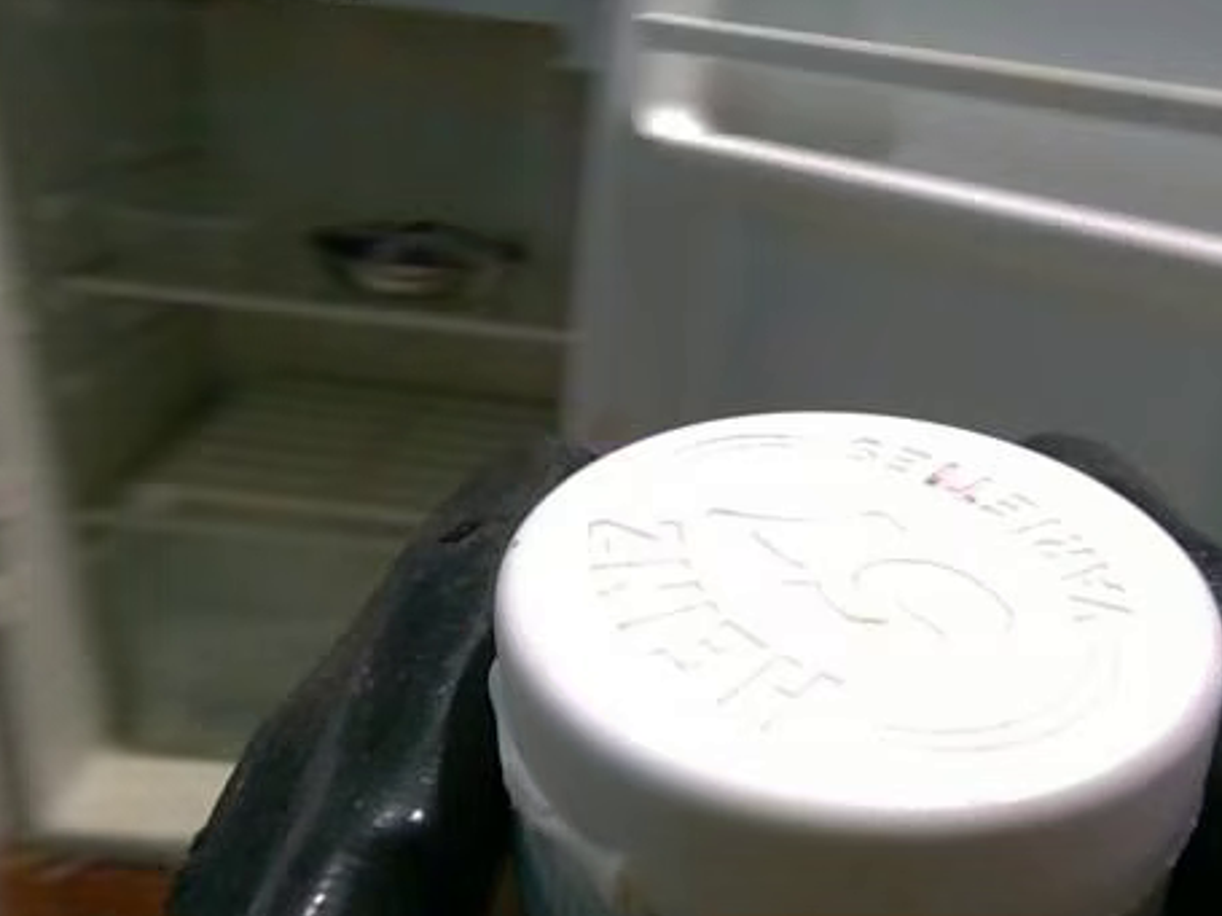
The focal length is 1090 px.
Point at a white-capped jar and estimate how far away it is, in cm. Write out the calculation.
Location: (858, 689)
Opposite edges: (503, 749), (1209, 749)
Apparent size = 1209 − 503 = 706 px
Physical size ≈ 3.8 cm
Depth = focal length × physical size ÷ apparent size = 1090 × 3.8 ÷ 706 = 5.9 cm
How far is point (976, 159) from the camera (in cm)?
41.0
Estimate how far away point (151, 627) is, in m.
0.844
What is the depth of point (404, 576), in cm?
7.1
